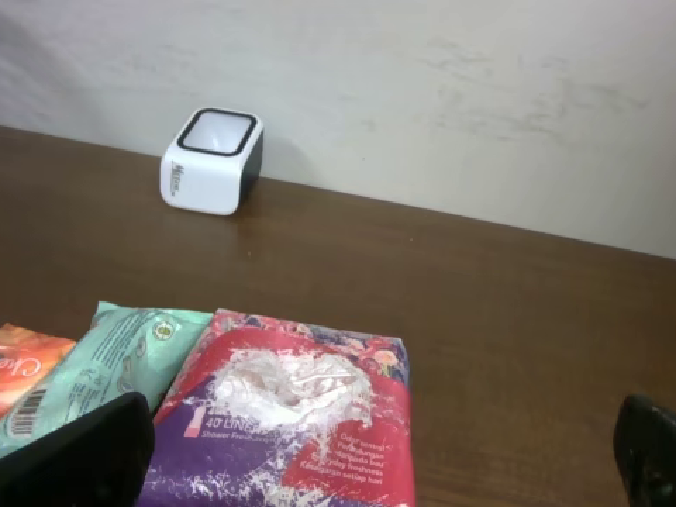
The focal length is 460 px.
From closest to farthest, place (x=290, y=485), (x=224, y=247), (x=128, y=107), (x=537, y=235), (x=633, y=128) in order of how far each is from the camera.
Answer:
(x=290, y=485) < (x=224, y=247) < (x=633, y=128) < (x=537, y=235) < (x=128, y=107)

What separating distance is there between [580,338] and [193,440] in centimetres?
35.1

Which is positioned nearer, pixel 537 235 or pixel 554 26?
pixel 554 26

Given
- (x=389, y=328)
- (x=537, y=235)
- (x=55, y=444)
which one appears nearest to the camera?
(x=55, y=444)

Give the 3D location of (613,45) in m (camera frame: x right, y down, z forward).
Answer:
(0.311, -0.235, 0.485)

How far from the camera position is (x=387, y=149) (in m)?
0.592

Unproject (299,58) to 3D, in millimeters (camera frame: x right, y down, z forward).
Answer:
(-46, -239, 562)

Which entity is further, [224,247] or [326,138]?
[326,138]

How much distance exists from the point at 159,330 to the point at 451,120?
0.420 m

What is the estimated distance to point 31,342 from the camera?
298 millimetres

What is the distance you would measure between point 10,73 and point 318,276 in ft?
1.787

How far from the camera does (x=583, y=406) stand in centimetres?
33.4

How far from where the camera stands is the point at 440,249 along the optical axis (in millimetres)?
527

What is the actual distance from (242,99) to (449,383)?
0.447 meters

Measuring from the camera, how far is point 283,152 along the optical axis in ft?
2.050

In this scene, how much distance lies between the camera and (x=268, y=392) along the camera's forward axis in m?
0.234

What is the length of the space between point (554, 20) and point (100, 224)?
0.534 m

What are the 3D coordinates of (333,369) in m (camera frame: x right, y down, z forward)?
(-0.002, 0.064, 0.252)

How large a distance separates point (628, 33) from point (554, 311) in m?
0.324

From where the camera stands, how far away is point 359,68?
0.552 meters

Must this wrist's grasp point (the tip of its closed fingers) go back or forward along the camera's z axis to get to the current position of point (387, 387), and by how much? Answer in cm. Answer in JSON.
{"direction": "forward", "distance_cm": 16.0}

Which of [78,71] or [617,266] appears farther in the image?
[78,71]

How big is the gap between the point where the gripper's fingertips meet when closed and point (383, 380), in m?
0.168

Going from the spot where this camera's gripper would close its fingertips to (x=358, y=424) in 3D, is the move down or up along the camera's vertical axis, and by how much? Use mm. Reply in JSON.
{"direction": "down", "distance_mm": 50}

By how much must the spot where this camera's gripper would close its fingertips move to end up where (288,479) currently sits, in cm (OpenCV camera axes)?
(-3.0, 6.4, 10.7)

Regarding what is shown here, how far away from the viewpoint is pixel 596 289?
491mm

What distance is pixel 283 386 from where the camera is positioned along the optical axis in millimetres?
240
